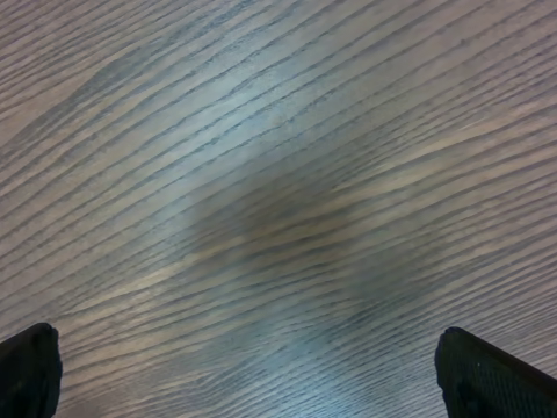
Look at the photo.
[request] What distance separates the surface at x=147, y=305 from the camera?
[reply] ~224 millimetres.
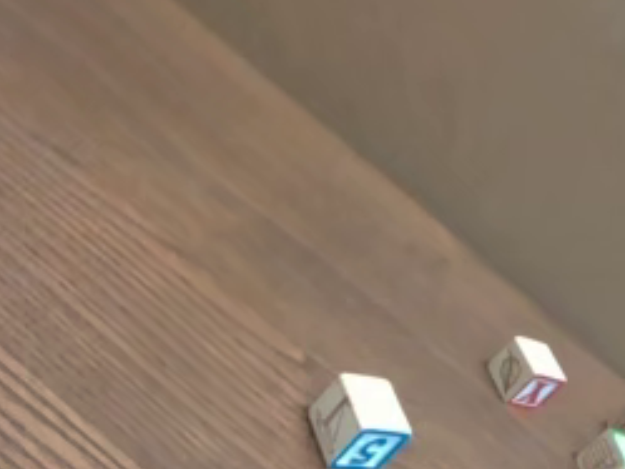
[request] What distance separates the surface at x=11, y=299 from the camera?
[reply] ~333 millimetres.
